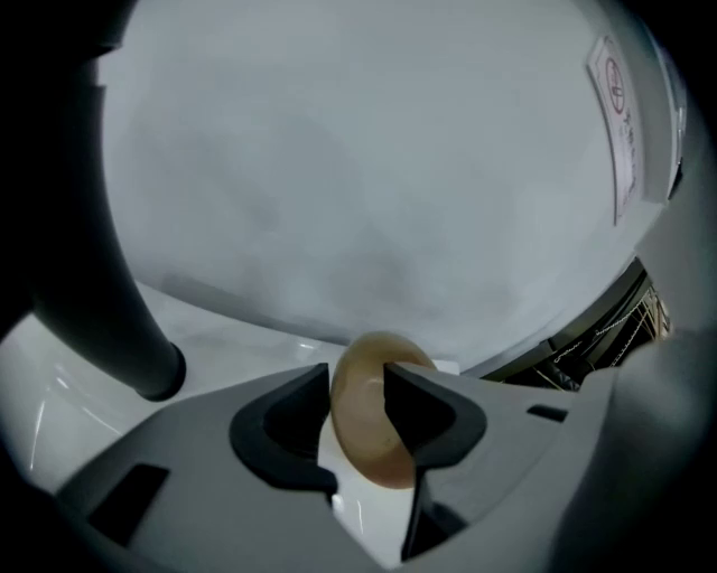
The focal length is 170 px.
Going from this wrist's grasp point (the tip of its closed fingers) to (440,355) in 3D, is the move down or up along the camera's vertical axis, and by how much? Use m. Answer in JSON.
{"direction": "down", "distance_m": 0.061}

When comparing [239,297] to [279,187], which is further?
[239,297]

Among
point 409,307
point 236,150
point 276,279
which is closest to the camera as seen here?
point 236,150

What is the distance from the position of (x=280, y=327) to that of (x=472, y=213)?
0.204 metres

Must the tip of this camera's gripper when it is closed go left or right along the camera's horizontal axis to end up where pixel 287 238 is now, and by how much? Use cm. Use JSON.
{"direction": "left", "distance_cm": 5.5}

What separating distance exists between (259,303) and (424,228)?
15.6 centimetres

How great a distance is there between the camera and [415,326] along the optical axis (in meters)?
0.181

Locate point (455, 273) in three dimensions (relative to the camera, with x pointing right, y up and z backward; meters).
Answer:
(0.087, 0.008, -0.136)

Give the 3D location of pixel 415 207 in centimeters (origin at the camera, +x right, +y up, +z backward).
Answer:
(3.8, 4.8, -10.0)

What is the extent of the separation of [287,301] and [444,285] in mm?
144

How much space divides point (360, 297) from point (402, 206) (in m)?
0.082

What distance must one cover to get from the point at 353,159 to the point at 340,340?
0.176 metres

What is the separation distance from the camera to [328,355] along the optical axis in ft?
0.547

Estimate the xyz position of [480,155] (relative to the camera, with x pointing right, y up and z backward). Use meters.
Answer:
(0.077, 0.080, -0.076)

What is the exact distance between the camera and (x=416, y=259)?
0.125 meters

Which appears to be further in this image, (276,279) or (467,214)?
(276,279)

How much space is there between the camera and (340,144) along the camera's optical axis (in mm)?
76

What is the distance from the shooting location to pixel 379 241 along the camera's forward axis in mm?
115

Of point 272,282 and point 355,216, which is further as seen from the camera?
point 272,282

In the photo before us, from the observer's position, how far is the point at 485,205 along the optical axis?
0.319 ft

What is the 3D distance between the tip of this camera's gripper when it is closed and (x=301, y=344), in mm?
80

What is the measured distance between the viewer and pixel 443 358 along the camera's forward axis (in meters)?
0.248

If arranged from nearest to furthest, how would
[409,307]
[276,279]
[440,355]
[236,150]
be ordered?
[236,150], [276,279], [409,307], [440,355]

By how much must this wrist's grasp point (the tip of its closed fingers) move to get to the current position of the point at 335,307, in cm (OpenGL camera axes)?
(-2.7, 3.1, -4.5)

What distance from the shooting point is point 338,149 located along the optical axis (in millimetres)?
77

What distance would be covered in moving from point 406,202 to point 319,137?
0.063 meters

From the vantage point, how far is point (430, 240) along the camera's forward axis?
0.378 feet
